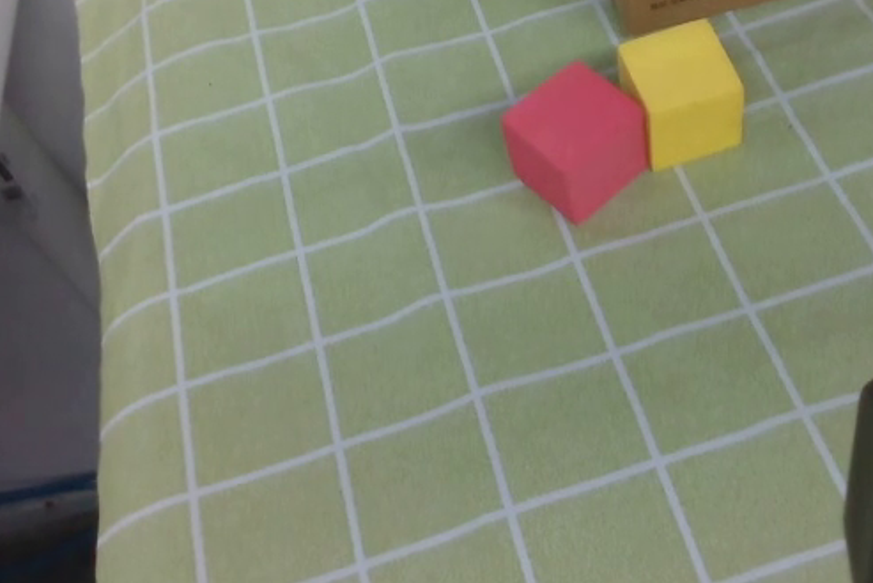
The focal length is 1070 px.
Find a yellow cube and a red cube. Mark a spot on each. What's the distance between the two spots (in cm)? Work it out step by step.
Yellow cube: pixel (680, 93), depth ≈ 39.6 cm
Red cube: pixel (574, 142), depth ≈ 38.9 cm
Offset in the image plane ≈ 4.4 cm
Depth offset = 39.6 - 38.9 = 0.7 cm
Distance = sqrt(offset in the image plane^2 + depth offset^2) = sqrt(4.4^2 + 0.7^2) = 4.5 cm
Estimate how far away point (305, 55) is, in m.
0.489
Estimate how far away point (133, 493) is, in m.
0.370
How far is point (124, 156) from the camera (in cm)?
47.4
